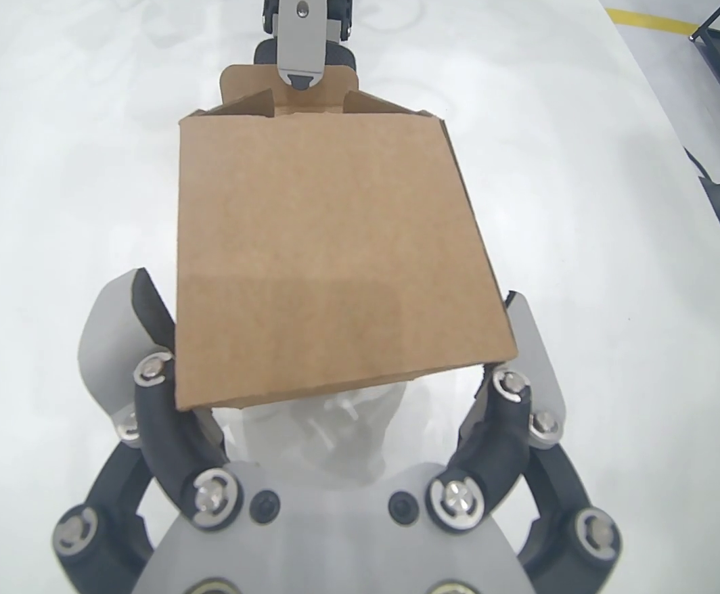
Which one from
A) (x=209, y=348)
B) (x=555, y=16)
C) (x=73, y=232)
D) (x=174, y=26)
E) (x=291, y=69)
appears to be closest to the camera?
(x=209, y=348)

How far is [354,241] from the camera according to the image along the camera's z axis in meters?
0.085

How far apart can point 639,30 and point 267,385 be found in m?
2.071

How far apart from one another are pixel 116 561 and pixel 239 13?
0.296 meters

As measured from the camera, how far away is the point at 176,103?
17.9 cm

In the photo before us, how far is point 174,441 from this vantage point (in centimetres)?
6.7

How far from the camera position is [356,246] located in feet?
0.279

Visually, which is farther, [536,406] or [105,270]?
[105,270]

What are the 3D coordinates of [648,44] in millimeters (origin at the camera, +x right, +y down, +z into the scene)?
(1221, -1056, 1253)

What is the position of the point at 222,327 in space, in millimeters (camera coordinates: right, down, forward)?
(-32, 7, 75)

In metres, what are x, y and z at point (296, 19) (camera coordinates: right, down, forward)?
(-0.026, -0.114, 0.122)

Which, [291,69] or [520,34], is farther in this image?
[520,34]

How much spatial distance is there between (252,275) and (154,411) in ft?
0.125

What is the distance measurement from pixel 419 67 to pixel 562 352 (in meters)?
0.210

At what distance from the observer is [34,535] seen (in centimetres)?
11.5

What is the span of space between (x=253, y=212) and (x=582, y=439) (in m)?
0.191

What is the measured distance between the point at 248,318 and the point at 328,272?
0.89 inches

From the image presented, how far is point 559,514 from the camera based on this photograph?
2.81 inches

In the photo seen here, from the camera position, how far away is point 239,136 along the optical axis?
0.090 metres

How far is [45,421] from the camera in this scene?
127 millimetres

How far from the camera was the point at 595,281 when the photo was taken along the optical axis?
0.198 meters

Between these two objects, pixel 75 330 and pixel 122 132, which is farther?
pixel 122 132

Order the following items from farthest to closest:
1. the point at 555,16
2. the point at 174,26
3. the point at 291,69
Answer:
1. the point at 555,16
2. the point at 174,26
3. the point at 291,69
